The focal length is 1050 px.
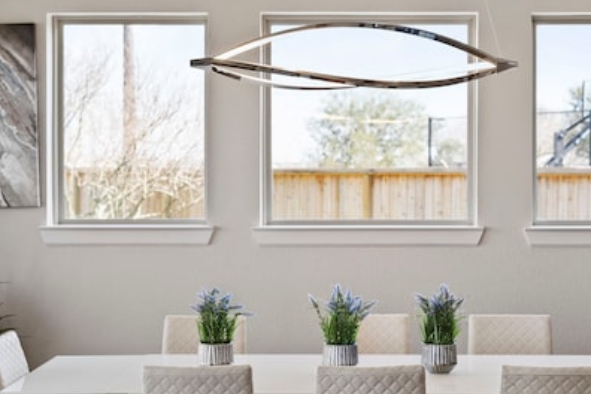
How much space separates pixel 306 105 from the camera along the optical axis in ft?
18.7

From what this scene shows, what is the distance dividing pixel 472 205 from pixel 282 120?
111cm

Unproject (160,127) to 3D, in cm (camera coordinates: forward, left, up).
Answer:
(571, 72, 37)

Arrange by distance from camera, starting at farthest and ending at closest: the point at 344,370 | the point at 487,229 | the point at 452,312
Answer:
the point at 487,229
the point at 452,312
the point at 344,370

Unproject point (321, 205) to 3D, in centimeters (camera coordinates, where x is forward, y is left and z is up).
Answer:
(567, -14, -4)

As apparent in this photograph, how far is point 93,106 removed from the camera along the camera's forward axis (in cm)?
573

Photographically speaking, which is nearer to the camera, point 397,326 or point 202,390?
point 202,390

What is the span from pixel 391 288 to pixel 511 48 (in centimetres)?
141

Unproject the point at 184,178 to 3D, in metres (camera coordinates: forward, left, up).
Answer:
(5.70, 0.59, 0.10)

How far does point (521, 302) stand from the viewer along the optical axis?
550cm

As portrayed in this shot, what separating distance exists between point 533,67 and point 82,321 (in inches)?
107

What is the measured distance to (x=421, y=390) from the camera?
136 inches

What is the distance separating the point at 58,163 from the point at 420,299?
2.43m

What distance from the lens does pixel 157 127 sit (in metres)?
5.72

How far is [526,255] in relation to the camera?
5.48m

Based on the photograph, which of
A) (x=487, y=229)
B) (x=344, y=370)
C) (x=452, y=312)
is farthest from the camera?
(x=487, y=229)

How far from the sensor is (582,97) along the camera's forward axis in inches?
220

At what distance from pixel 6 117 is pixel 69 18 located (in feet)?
2.03

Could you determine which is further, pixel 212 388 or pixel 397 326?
pixel 397 326

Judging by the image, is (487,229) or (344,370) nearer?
(344,370)

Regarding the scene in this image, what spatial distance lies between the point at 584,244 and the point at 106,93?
266 centimetres

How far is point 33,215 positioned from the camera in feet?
18.5

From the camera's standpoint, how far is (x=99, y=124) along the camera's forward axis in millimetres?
5730
